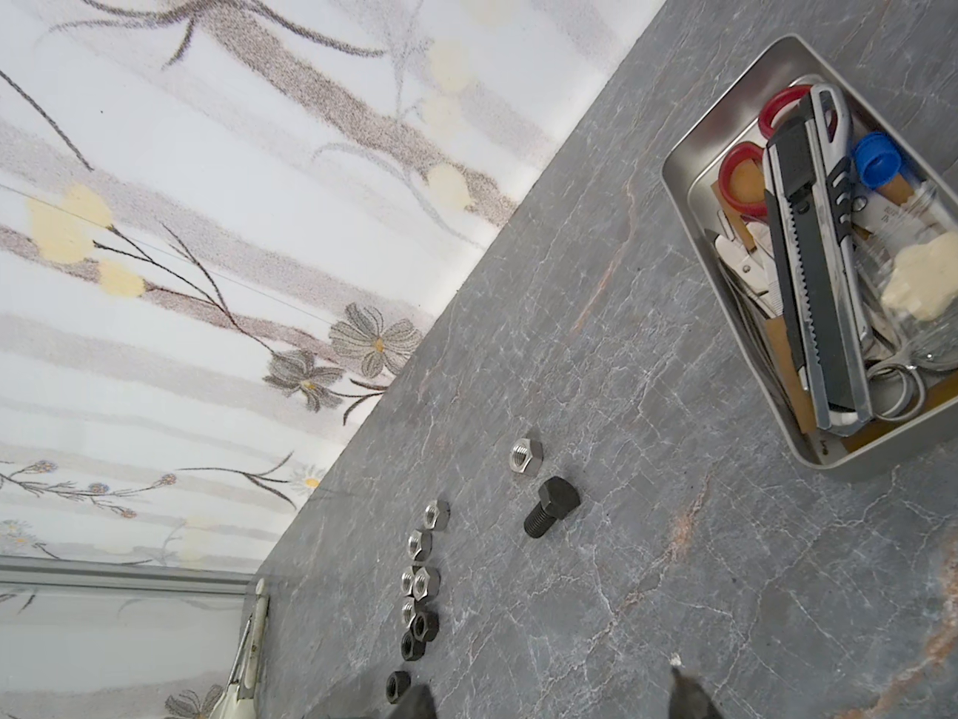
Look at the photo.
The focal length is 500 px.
Prompt: Once the photo is flipped left to right, which side of the frame holds the narrow metal tray at <791, 63>, right or left?
A. left B. right
Response: A. left

Prompt: Looking at this photo directly, which side of the picture is the narrow metal tray at <791, 63> on, left or right?
A. left B. right
Response: B. right

